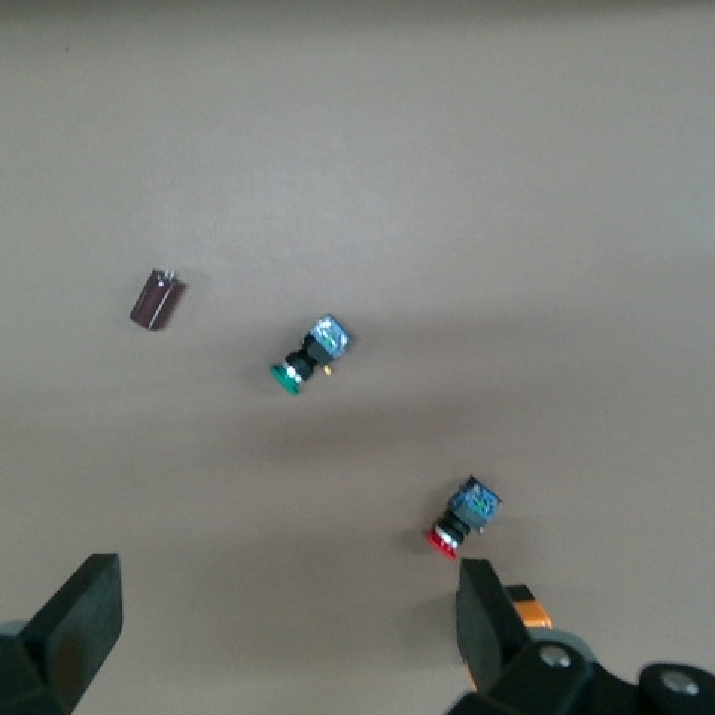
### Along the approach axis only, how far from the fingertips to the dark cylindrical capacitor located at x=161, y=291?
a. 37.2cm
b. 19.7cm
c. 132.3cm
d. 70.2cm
a.

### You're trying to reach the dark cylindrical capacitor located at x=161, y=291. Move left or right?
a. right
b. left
b.

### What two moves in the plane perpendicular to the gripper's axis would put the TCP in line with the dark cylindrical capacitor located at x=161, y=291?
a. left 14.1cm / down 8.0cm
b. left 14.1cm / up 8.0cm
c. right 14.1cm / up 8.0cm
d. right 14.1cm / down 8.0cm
b.

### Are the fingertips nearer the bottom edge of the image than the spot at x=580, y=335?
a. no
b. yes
b.

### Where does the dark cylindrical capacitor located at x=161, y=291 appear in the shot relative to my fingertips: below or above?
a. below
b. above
b.

